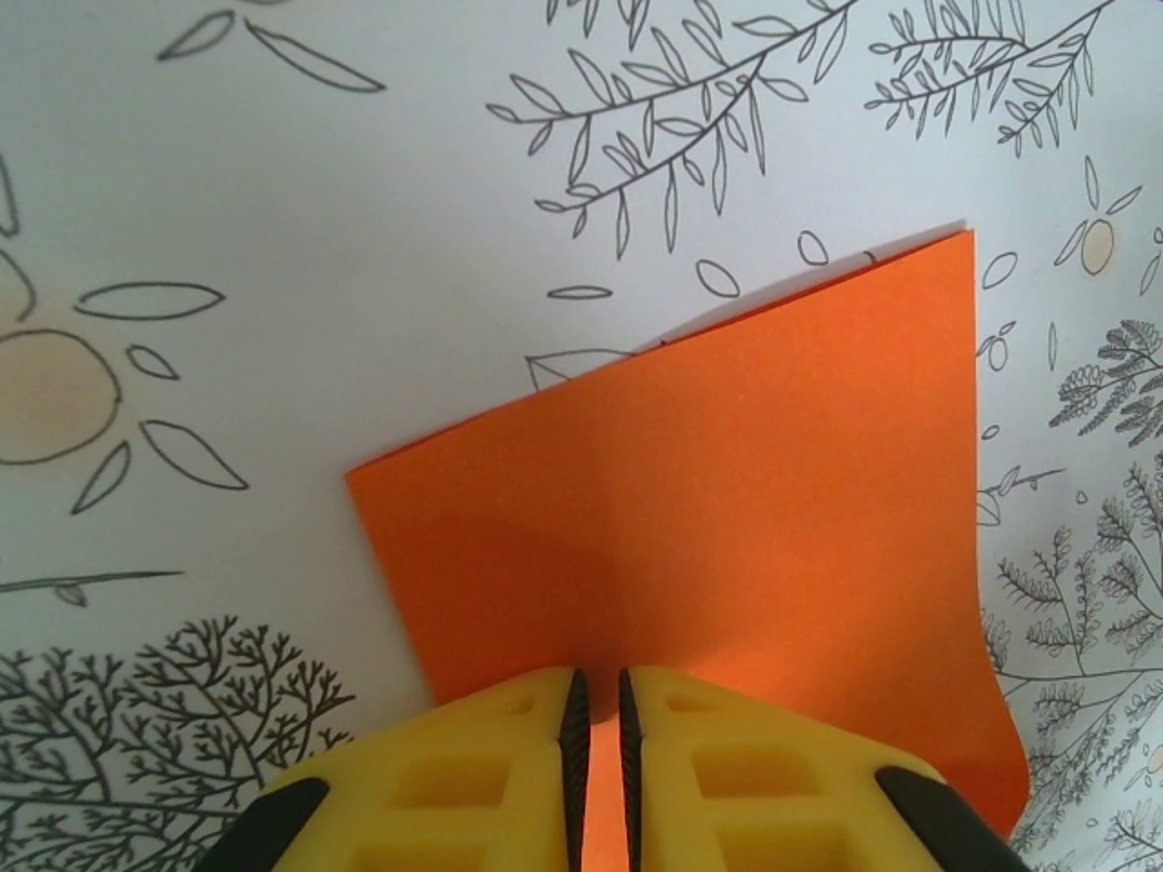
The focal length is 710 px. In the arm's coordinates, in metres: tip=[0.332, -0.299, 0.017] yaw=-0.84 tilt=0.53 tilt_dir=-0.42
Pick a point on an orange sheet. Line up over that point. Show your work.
Orange sheet: pixel (727, 491)
Going straight down, the gripper lands at: (596, 691)
Gap right in the picture ≈ 0.020 m
Gap up in the picture ≈ 0.025 m
Picture right, in the arm's axes = (cos(yaw), sin(yaw)) = (cos(-0.84), sin(-0.84)) = (0.667, -0.745)
Picture up, in the arm's axes = (-sin(yaw), cos(yaw)) = (0.745, 0.667)
Move = gap right · picture right + gap up · picture up = 0.020 · (0.667, -0.745) + 0.025 · (0.745, 0.667) = (0.032, 0.002) m
Goal = tip + move = (0.332, -0.299) + (0.032, 0.002) = (0.364, -0.297) m
Length of the move = √(0.032² + 0.002²) = 0.032 m
Already lined up (within 0.02 m)? 0.032 ≥ 0.02, so no
